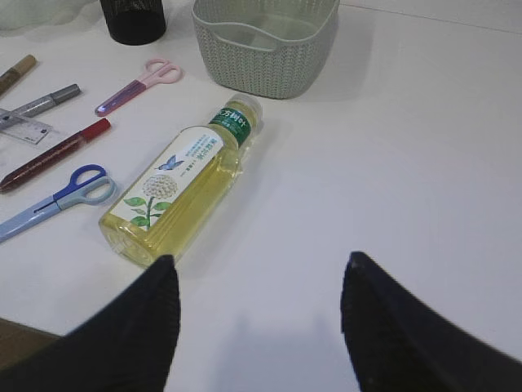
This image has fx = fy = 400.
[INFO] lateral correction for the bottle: Left.
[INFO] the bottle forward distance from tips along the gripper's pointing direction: 21 centimetres.
